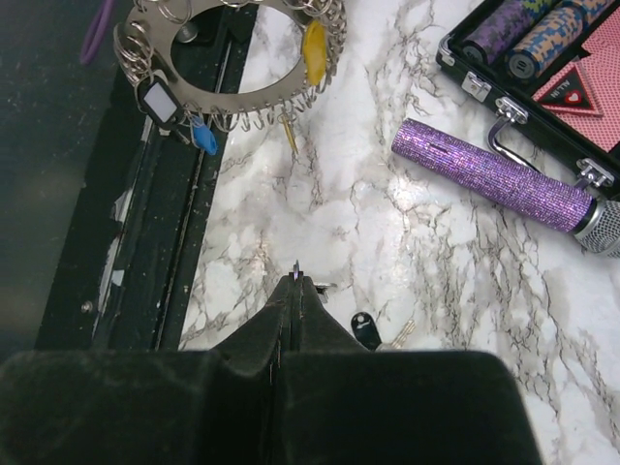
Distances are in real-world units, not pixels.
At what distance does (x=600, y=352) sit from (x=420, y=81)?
320 mm

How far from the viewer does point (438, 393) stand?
32 mm

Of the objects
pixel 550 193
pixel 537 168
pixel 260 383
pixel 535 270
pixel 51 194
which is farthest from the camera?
pixel 51 194

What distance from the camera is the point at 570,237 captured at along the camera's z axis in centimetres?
36.7

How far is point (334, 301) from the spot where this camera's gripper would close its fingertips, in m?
0.229

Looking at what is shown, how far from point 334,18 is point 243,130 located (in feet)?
0.772

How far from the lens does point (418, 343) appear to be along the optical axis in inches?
13.99

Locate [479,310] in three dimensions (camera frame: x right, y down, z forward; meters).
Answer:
(0.157, 0.072, 0.358)

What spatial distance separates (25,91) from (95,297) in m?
0.285

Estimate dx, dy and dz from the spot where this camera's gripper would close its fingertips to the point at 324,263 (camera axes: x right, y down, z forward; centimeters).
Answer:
(1.8, 1.0, 23.2)

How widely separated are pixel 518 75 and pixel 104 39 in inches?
19.36

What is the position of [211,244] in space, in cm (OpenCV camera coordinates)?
(-10.5, 1.0, 39.7)

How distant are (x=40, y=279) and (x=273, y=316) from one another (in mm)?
412

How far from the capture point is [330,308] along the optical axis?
0.370m

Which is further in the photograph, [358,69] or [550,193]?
[358,69]

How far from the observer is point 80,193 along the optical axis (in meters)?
0.423

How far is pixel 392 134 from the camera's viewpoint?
1.343 ft

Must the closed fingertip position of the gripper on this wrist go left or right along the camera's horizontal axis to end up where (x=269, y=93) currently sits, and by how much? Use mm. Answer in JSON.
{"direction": "left", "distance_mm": 21}

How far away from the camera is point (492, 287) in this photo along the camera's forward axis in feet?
1.187

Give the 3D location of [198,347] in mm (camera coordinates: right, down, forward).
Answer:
(-112, 111, 372)

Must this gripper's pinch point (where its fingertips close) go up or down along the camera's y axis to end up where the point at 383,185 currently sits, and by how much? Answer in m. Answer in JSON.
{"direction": "up", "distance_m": 0.071}

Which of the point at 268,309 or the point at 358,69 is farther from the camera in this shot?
the point at 358,69

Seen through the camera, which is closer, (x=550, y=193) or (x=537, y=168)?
(x=550, y=193)

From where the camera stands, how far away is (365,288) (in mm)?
372

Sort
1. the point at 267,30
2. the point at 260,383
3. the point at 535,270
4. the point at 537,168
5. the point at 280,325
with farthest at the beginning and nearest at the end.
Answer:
the point at 267,30, the point at 537,168, the point at 535,270, the point at 280,325, the point at 260,383

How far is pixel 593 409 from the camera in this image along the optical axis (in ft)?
1.081

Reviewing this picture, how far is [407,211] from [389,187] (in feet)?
0.102
